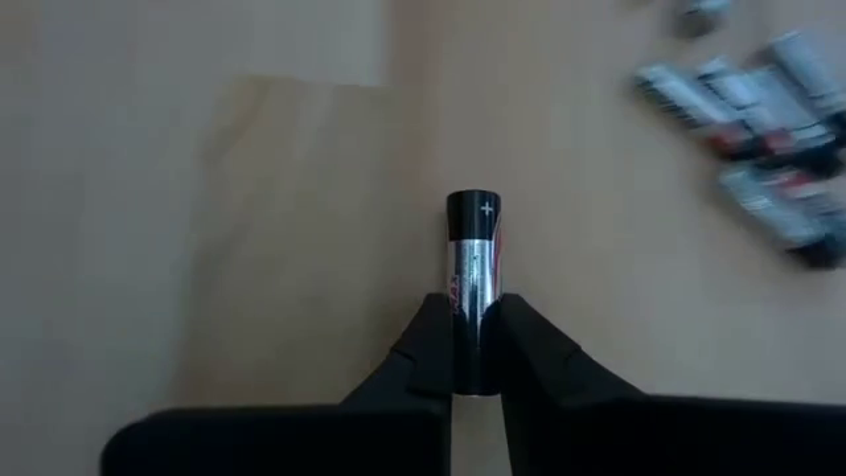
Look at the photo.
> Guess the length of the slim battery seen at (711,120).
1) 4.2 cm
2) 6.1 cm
1)
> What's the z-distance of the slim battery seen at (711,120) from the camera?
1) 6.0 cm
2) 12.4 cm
2)
